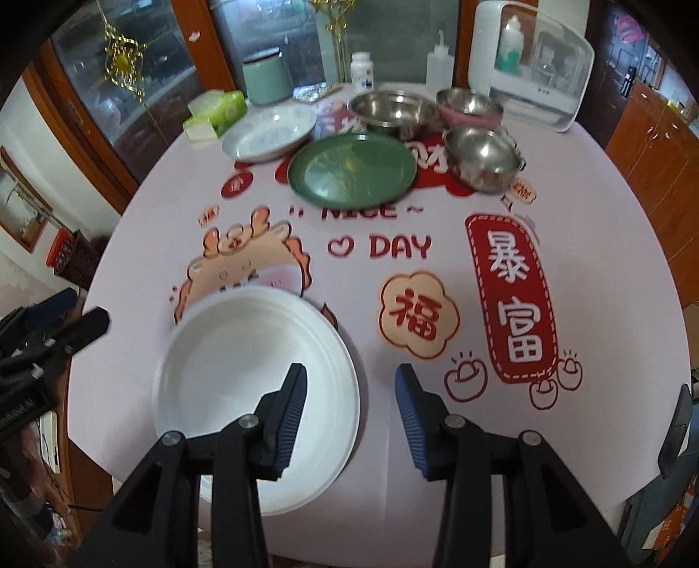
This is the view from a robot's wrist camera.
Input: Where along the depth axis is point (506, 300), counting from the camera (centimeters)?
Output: Maybe 25.3 centimeters.
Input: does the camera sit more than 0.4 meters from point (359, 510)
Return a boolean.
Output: false
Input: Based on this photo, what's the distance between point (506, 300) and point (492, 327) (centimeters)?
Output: Roughly 3.7 centimeters in a straight line.
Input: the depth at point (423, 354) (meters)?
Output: Roughly 0.241 meters.
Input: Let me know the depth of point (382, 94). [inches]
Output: 14.7 inches or so.
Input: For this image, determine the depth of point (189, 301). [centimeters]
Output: 28.7 centimeters from the camera.
